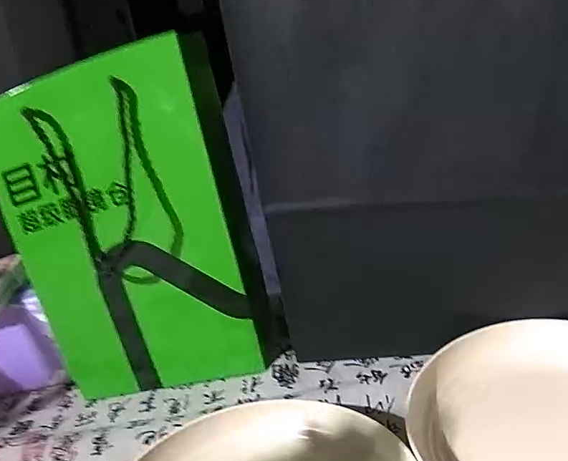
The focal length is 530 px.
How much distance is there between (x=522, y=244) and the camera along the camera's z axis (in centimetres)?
35.3

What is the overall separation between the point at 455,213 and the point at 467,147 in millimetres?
47

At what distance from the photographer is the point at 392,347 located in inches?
15.92

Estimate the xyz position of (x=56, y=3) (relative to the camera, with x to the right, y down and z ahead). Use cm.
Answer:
(-135.1, -148.1, 286.3)

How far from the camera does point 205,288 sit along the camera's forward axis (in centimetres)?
40.0

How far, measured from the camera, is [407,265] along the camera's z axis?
376 mm

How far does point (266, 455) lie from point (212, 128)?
231 mm

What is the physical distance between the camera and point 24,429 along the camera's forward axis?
0.414 m

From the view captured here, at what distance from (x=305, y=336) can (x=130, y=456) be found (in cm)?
16.4

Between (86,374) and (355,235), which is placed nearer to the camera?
(355,235)

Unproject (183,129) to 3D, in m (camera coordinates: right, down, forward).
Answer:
(-0.068, -0.072, 0.360)

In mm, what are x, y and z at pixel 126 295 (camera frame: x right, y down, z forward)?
(-123, 48, 404)

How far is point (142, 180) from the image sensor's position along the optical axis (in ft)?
1.221

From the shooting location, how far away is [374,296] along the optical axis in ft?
1.283

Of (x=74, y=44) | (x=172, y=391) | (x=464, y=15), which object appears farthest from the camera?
(x=74, y=44)

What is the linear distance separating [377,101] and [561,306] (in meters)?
0.202

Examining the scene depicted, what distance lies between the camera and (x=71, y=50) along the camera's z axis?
3038 mm

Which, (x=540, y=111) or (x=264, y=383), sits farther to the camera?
(x=264, y=383)

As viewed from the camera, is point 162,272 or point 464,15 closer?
point 464,15

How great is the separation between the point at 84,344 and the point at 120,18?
401.3cm

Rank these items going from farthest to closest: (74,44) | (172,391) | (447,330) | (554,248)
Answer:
(74,44) → (172,391) → (447,330) → (554,248)

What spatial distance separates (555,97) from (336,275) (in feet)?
0.668

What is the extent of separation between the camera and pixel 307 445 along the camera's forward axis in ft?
1.065
